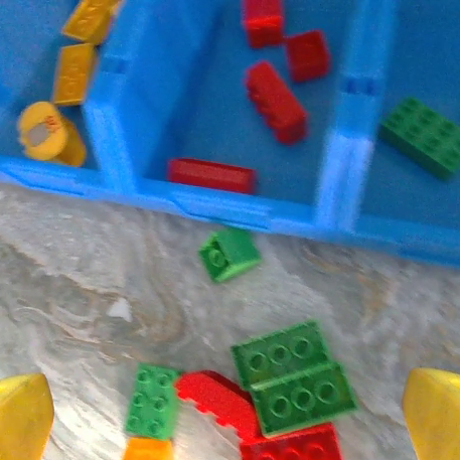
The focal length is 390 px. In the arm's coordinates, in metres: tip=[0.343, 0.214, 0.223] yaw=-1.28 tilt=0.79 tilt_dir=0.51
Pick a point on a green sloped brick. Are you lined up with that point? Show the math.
Green sloped brick: pixel (286, 351)
Where the gripper would land, going straight down: (286, 379)
Error right in the picture ≈ 0.000 m
Error up in the picture ≈ 0.019 m
Picture right, in the arm's axes = (cos(yaw), sin(yaw)) = (cos(-1.28), sin(-1.28)) = (0.287, -0.958)
Picture up, in the arm's axes = (-sin(yaw), cos(yaw)) = (0.958, 0.287)
Move = error right × picture right + error up × picture up = 0.000 × (0.287, -0.958) + 0.019 × (0.958, 0.287) = (0.018, 0.005) m
Target = tip + move = (0.343, 0.214) + (0.018, 0.005) = (0.361, 0.219) m
Distance to move = √(0.018² + 0.005²) = 0.019 m
Lined up (within 0.02 m)? 0.019 < 0.02, so yes
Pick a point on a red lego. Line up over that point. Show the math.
Red lego: pixel (284, 115)
Where the gripper would land, going straight down: (286, 379)
Error right in the picture ≈ 0.013 m
Error up in the picture ≈ 0.193 m
Picture right, in the arm's axes = (cos(yaw), sin(yaw)) = (cos(-1.28), sin(-1.28)) = (0.287, -0.958)
Picture up, in the arm's axes = (-sin(yaw), cos(yaw)) = (0.958, 0.287)
Move = error right × picture right + error up × picture up = 0.013 × (0.287, -0.958) + 0.193 × (0.958, 0.287) = (0.189, 0.043) m
Target = tip + move = (0.343, 0.214) + (0.189, 0.043) = (0.532, 0.257) m
Distance to move = √(0.189² + 0.043²) = 0.194 m
Lined up before moving (within 0.02 m)? 0.194 ≥ 0.02, so no
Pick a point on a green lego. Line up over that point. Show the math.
Green lego: pixel (438, 145)
Where the gripper would land, going straight down: (286, 379)
Error right in the picture ≈ 0.120 m
Error up in the picture ≈ 0.158 m
Picture right, in the arm's axes = (cos(yaw), sin(yaw)) = (cos(-1.28), sin(-1.28)) = (0.287, -0.958)
Picture up, in the arm's axes = (-sin(yaw), cos(yaw)) = (0.958, 0.287)
Move = error right × picture right + error up × picture up = 0.120 × (0.287, -0.958) + 0.158 × (0.958, 0.287) = (0.186, -0.070) m
Target = tip + move = (0.343, 0.214) + (0.186, -0.070) = (0.529, 0.144) m
Distance to move = √(0.186² + (-0.070)²) = 0.199 m
Lined up before moving (within 0.02 m)? 0.199 ≥ 0.02, so no
